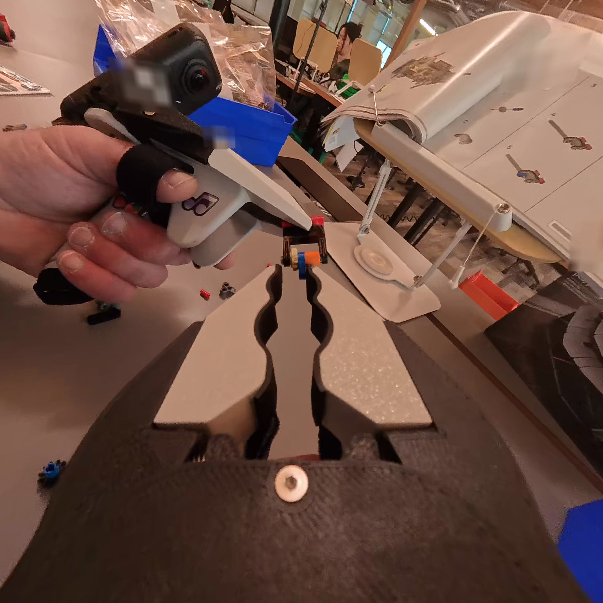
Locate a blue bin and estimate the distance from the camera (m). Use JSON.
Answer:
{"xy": [251, 133], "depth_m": 0.491}

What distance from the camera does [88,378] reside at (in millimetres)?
192

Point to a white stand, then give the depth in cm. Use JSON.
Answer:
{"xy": [374, 271], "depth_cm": 44.4}

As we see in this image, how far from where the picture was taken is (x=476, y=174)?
1.022 feet

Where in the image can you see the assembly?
[304,247]

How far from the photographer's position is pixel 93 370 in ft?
0.646

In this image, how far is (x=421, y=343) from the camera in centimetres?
38.0

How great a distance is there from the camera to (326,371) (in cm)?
7.7

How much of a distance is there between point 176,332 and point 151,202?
0.132 metres

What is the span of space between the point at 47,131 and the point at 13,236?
0.205 ft

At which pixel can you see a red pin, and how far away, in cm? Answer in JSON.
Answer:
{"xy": [204, 294], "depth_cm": 27.8}

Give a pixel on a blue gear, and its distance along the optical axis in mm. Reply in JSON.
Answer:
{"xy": [51, 469], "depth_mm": 148}

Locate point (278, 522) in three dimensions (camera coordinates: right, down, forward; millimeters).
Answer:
(-4, 36, 46)

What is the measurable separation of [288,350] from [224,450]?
0.732 feet

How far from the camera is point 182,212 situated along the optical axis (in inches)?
5.92

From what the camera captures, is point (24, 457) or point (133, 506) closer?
point (133, 506)

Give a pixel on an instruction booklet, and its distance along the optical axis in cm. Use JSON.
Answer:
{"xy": [498, 127], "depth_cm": 32.4}

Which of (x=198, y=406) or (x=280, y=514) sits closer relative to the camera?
(x=280, y=514)

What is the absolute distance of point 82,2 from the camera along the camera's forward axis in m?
0.890

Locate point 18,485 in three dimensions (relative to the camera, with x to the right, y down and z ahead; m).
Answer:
(-0.152, 0.099, 0.147)

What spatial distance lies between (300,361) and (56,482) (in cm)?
18.9

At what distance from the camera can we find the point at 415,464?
0.058 metres
